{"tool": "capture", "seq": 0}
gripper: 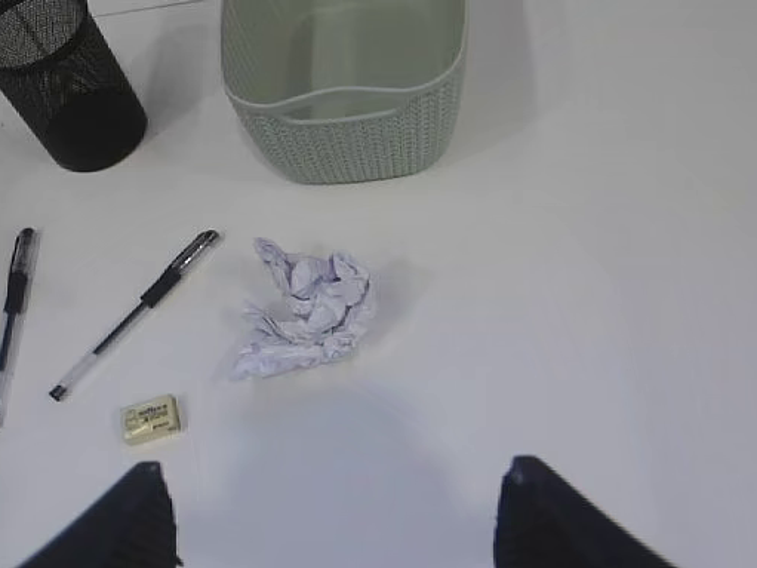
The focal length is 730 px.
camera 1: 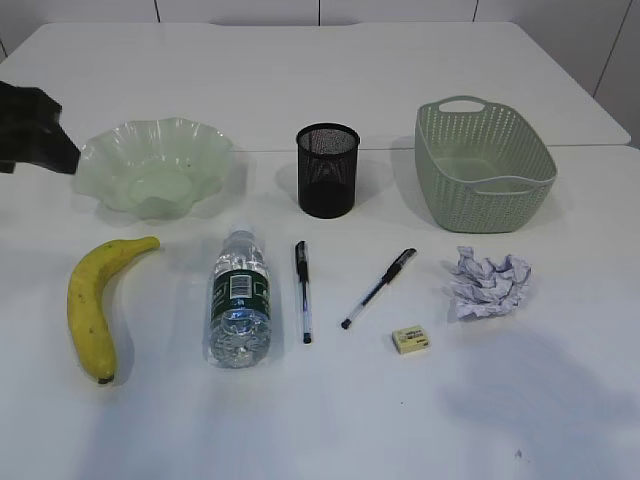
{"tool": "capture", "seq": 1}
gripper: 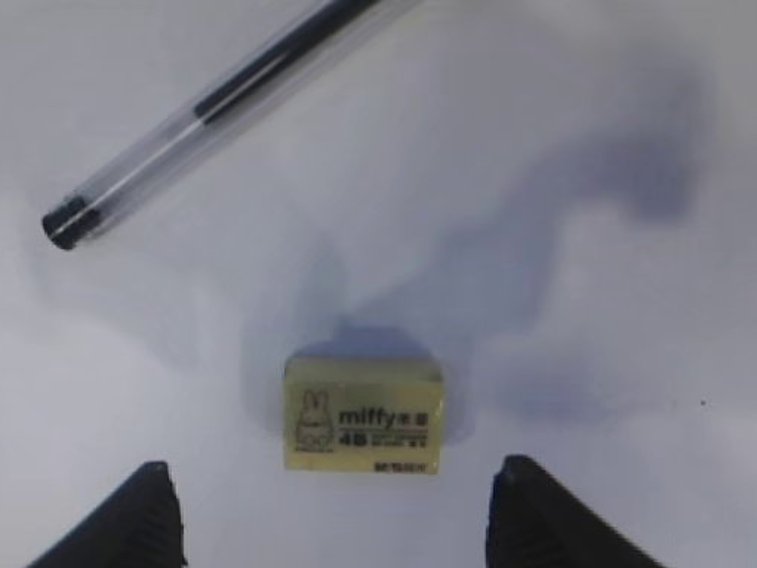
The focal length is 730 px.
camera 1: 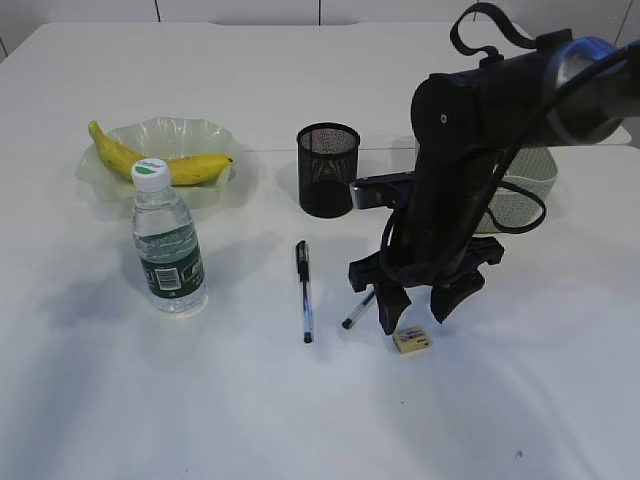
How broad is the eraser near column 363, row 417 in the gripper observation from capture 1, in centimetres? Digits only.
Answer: 3.2
